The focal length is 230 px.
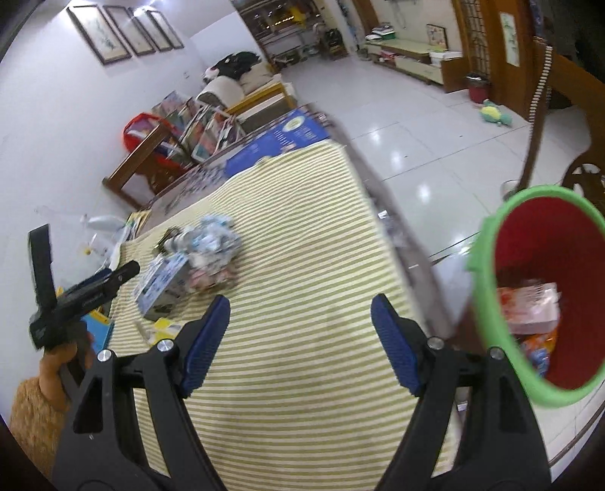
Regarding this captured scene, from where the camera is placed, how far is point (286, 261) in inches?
12.69

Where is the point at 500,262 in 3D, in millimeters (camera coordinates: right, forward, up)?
(228, 193, -30)

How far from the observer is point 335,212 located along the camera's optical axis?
0.34m

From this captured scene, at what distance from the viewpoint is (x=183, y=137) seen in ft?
3.76

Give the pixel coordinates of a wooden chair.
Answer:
[574,85]

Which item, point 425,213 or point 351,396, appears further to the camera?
point 425,213

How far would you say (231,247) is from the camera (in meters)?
0.34

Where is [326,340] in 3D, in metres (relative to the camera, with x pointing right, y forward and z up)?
(0.028, 0.237, -0.114)

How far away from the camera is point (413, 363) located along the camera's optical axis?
0.07 m

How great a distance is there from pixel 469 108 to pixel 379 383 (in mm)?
2235

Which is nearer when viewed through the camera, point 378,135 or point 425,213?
point 425,213

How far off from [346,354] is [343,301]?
6.1cm

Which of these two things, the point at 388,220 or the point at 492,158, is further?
the point at 492,158

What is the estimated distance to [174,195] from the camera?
0.67 m

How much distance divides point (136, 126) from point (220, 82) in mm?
1794

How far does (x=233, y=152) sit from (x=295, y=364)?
59.9cm

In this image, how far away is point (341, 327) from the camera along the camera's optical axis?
0.24m

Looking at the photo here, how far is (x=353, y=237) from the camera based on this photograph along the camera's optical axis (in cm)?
29.9
